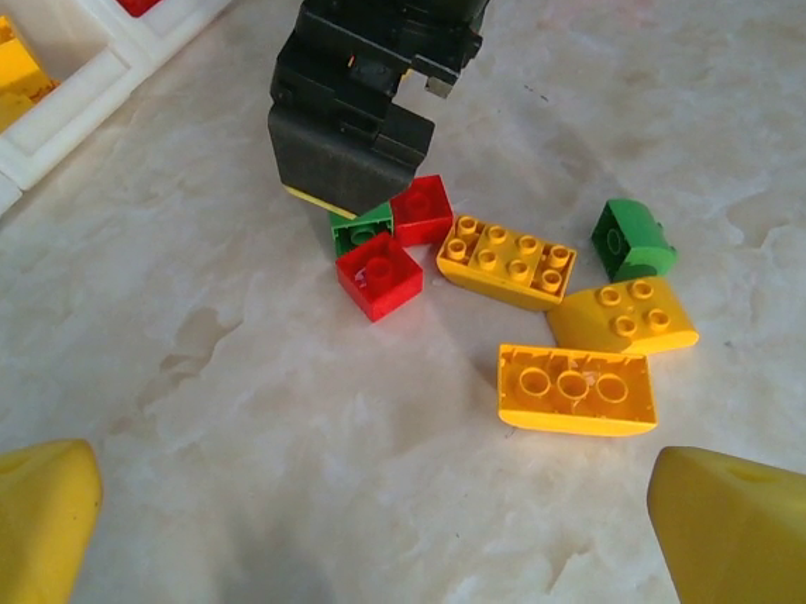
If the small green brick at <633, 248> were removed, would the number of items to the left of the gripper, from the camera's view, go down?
no
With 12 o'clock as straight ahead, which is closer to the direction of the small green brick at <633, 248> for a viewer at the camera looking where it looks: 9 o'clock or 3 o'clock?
3 o'clock
